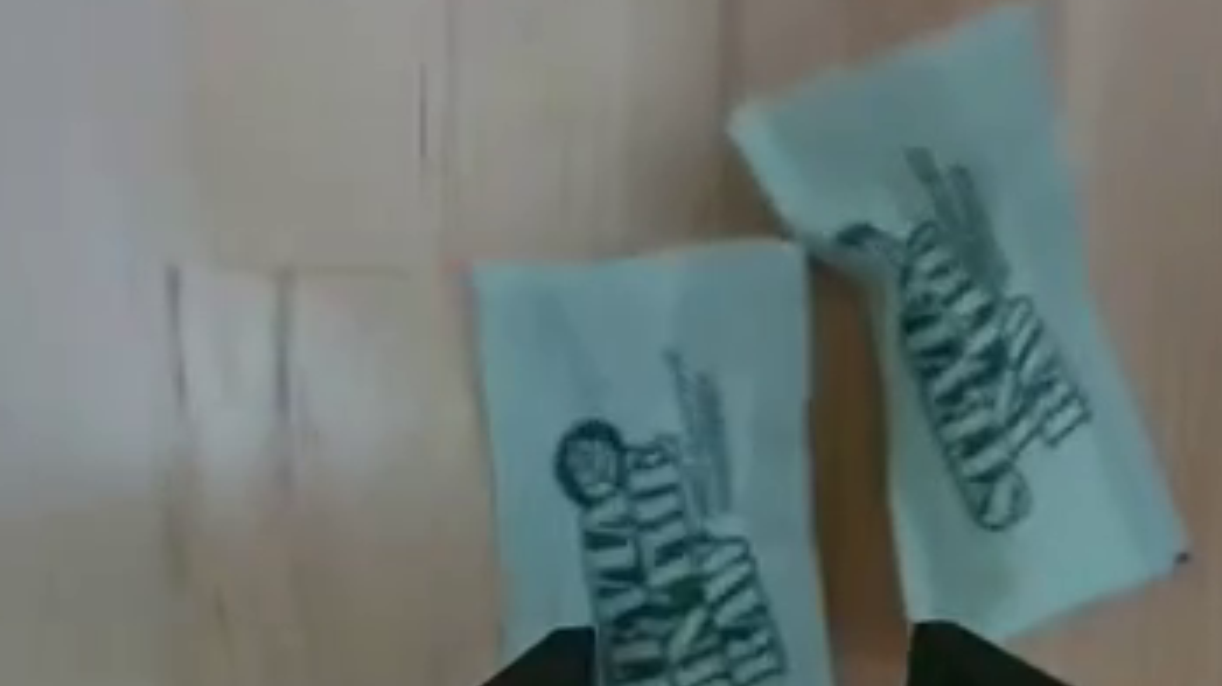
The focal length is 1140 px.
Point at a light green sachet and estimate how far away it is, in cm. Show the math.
Location: (908, 159)
Edges: (879, 65), (1077, 604)
Span in pixels = √((1077 - 879)² + (604 - 65)²) = 574 px
True span ≈ 5.8 cm
Depth = focal length · true span / span in pixels = 1140 · 5.8 / 574 = 11.5 cm
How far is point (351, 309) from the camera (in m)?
0.11
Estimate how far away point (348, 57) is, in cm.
10.8
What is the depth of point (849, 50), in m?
0.11
